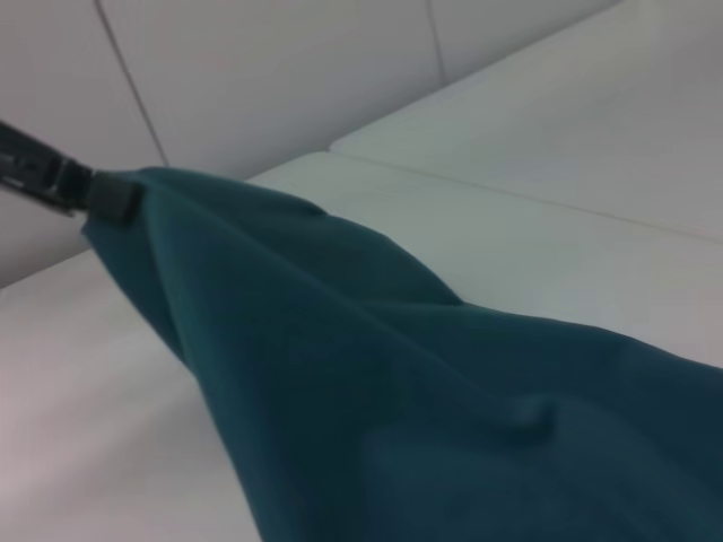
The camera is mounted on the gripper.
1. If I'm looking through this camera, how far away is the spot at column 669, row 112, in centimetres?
From the viewpoint of this photo, the spot at column 669, row 112 is 63.0 cm away.
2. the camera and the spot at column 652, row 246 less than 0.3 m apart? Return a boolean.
false
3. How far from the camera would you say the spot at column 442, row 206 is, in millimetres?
Measured from the camera, the spot at column 442, row 206 is 587 mm away.
